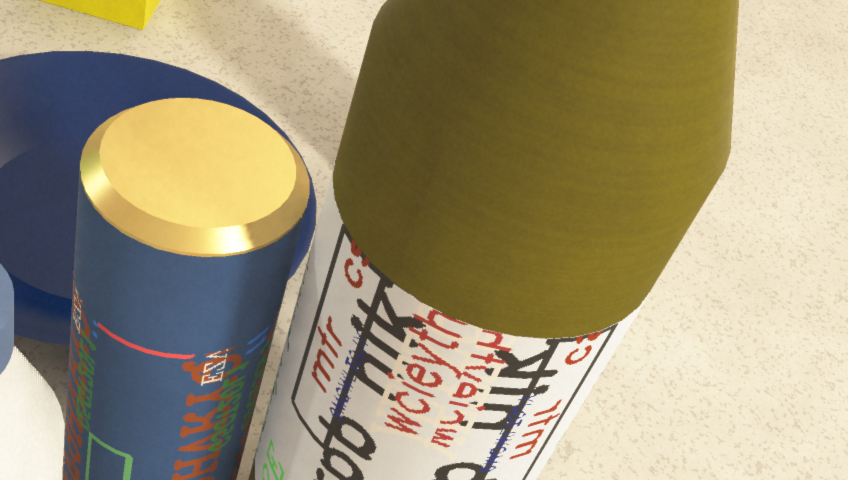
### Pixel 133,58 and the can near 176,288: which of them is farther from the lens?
Pixel 133,58.

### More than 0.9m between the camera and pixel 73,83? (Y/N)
N.

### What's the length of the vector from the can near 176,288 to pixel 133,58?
0.235m.

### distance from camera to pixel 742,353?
0.448m.

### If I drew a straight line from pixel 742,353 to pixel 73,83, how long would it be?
0.301m.

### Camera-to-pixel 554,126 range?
0.180m.

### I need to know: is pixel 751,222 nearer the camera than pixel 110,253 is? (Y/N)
N.

